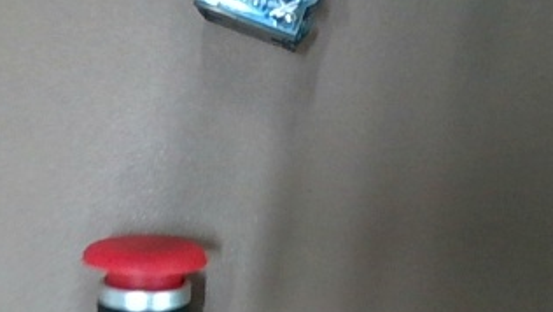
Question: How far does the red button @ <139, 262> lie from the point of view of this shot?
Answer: about 7.7in

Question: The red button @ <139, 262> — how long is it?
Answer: about 1.4in

